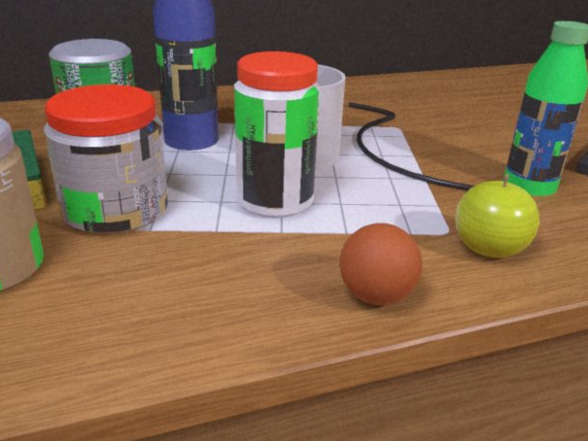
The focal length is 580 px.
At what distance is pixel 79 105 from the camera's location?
0.45 metres

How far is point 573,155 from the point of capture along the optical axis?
649 mm

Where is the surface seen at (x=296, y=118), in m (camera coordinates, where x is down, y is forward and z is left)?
(-0.081, 0.459, -0.002)

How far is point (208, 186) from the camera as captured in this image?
55.5cm

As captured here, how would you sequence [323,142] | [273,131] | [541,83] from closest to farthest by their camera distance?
[273,131] → [541,83] → [323,142]

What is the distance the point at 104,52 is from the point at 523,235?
39.7 centimetres

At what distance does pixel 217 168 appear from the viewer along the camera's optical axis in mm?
588

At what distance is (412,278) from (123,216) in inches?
9.11

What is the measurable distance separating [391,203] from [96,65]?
0.969 ft

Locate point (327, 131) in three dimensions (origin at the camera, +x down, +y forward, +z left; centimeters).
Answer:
(-8.8, 57.5, -3.3)

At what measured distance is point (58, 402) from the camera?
1.073 feet

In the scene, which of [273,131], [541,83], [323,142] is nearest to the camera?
[273,131]

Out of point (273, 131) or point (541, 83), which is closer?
point (273, 131)

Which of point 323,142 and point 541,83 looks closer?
point 541,83

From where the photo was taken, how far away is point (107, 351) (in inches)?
14.29

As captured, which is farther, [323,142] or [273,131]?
[323,142]

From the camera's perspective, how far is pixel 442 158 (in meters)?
0.63

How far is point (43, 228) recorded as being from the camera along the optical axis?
1.580ft

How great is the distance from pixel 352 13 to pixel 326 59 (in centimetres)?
9.5

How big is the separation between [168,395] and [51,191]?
0.928 ft

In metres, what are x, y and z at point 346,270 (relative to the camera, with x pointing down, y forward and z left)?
(0.034, 0.392, -0.035)

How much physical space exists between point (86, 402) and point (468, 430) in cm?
97.3

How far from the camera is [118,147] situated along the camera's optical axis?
1.427 ft
